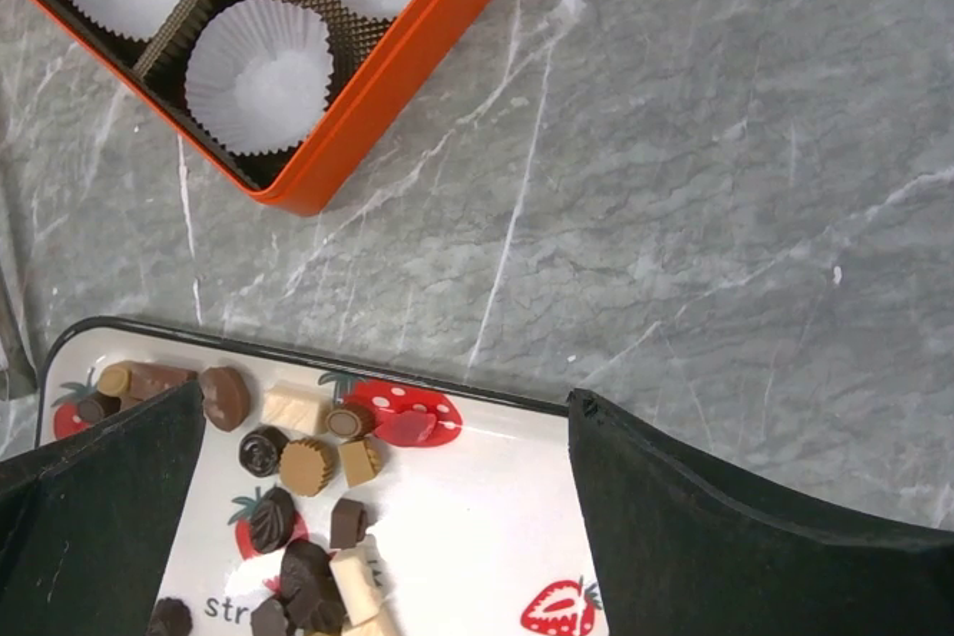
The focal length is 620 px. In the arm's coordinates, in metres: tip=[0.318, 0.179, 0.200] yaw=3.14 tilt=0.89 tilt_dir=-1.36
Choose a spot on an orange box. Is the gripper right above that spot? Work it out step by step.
Orange box: pixel (429, 27)
Going straight down, the gripper lands at: (485, 355)
Offset right in the image ≈ -0.021 m
Offset up in the image ≈ 0.159 m
Image right, in the arm's axes = (cos(yaw), sin(yaw)) = (cos(3.14), sin(3.14)) = (-1.000, 0.002)
Image up, in the arm's axes = (-sin(yaw), cos(yaw)) = (-0.002, -1.000)
Move = offset right * image right + offset up * image up = -0.021 * (-1.000, 0.002) + 0.159 * (-0.002, -1.000) = (0.021, -0.159) m
Goal = tip + move = (0.318, 0.179) + (0.021, -0.159) = (0.339, 0.020) m
Distance to move = sqrt(0.021^2 + (-0.159)^2) = 0.160 m
Lined up (within 0.02 m)? 0.160 >= 0.02, so no
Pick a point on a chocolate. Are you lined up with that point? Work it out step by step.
Chocolate: pixel (264, 443)
Going straight down, the gripper lands at: (485, 355)
Offset right in the image ≈ -0.121 m
Offset up in the image ≈ -0.050 m
Image right, in the arm's axes = (cos(yaw), sin(yaw)) = (cos(3.14), sin(3.14)) = (-1.000, 0.002)
Image up, in the arm's axes = (-sin(yaw), cos(yaw)) = (-0.002, -1.000)
Move = offset right * image right + offset up * image up = -0.121 * (-1.000, 0.002) + (-0.050) * (-0.002, -1.000) = (0.121, 0.050) m
Goal = tip + move = (0.318, 0.179) + (0.121, 0.050) = (0.439, 0.229) m
Distance to move = sqrt(0.121^2 + 0.050^2) = 0.131 m
Lined up (within 0.02 m)? 0.131 >= 0.02, so no
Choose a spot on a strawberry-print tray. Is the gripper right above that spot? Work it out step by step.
Strawberry-print tray: pixel (479, 555)
Going straight down, the gripper lands at: (485, 355)
Offset right in the image ≈ -0.003 m
Offset up in the image ≈ -0.107 m
Image right, in the arm's axes = (cos(yaw), sin(yaw)) = (cos(3.14), sin(3.14)) = (-1.000, 0.002)
Image up, in the arm's axes = (-sin(yaw), cos(yaw)) = (-0.002, -1.000)
Move = offset right * image right + offset up * image up = -0.003 * (-1.000, 0.002) + (-0.107) * (-0.002, -1.000) = (0.003, 0.107) m
Goal = tip + move = (0.318, 0.179) + (0.003, 0.107) = (0.321, 0.286) m
Distance to move = sqrt(0.003^2 + 0.107^2) = 0.107 m
Lined up (within 0.02 m)? 0.107 >= 0.02, so no
